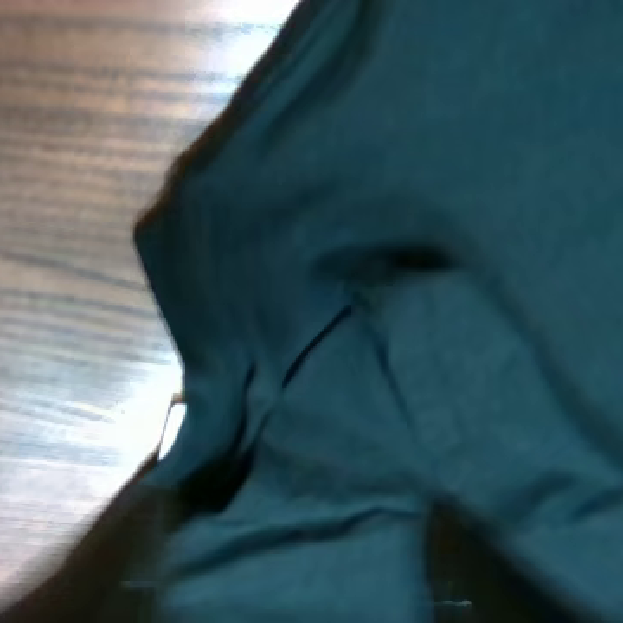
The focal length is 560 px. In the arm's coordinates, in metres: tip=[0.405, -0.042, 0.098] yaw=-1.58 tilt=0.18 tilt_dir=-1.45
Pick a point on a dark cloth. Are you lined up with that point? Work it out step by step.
Dark cloth: pixel (494, 234)
Where the gripper would land: (241, 284)
Error right in the picture ~ 0.089 m
Error up in the picture ~ 0.013 m
Picture right, in the arm's axes = (cos(yaw), sin(yaw)) = (cos(-1.58), sin(-1.58)) = (-0.009, -1.000)
Picture up, in the arm's axes = (-sin(yaw), cos(yaw)) = (1.000, -0.009)
Move = error right * picture right + error up * picture up = 0.089 * (-0.009, -1.000) + 0.013 * (1.000, -0.009) = (0.012, -0.089) m
Goal = tip + move = (0.405, -0.042) + (0.012, -0.089) = (0.417, -0.131) m
Length of the move = sqrt(0.012**2 + (-0.089)**2) = 0.090 m
Lined up (within 0.02 m)? 0.090 >= 0.02, so no
